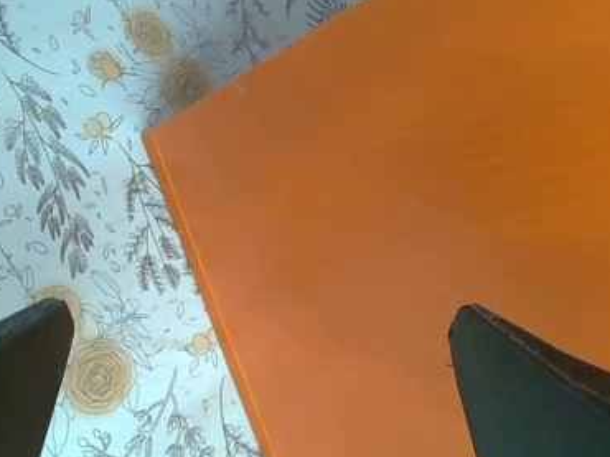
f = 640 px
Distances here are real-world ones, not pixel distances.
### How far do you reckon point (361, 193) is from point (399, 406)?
10.1 cm

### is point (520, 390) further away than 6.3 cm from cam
Yes

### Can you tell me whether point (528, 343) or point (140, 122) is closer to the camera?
Point (528, 343)

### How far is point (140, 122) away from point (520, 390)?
30.9 cm

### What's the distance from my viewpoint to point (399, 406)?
29.4 cm

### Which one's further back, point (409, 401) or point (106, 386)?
Point (106, 386)

